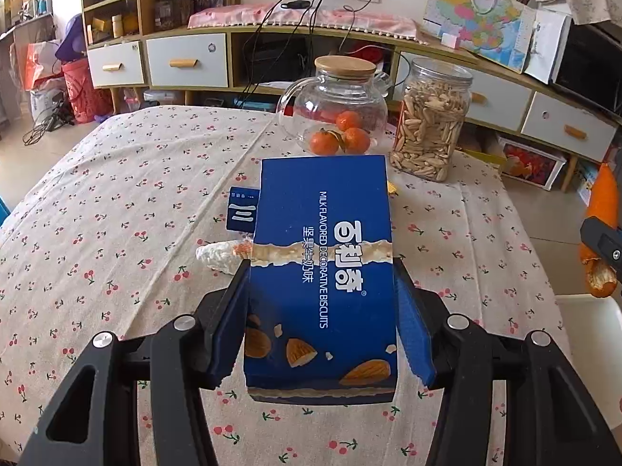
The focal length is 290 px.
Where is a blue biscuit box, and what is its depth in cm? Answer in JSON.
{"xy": [321, 329], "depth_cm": 8.9}
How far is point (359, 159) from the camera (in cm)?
12.4
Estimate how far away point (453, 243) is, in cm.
30.2
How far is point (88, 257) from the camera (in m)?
0.237
